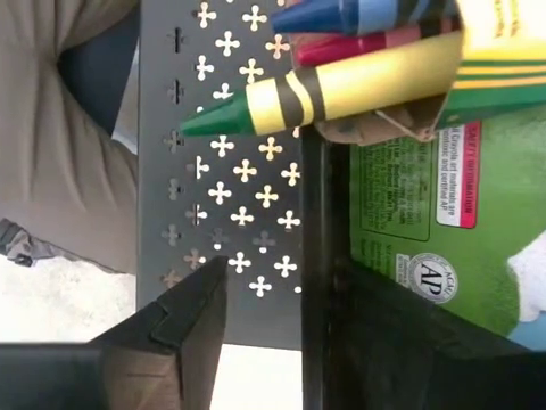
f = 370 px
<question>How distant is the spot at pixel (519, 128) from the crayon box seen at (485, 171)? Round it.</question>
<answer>Around 1 centimeter, point to point.</answer>
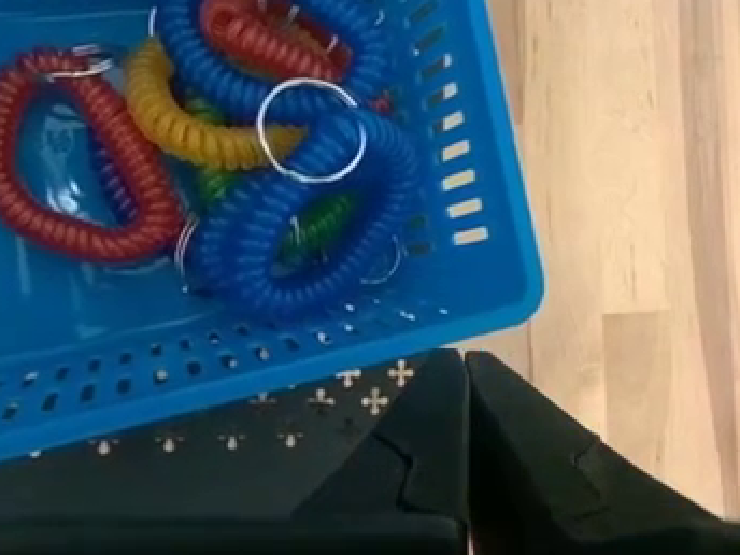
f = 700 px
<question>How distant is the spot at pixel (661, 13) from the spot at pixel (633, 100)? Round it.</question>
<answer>Around 6 centimeters, point to point.</answer>
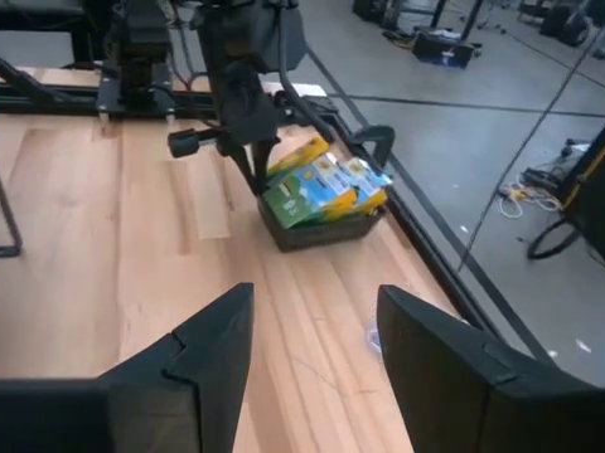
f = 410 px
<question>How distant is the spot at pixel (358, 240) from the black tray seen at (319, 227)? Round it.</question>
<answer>Around 8 centimeters, point to point.</answer>
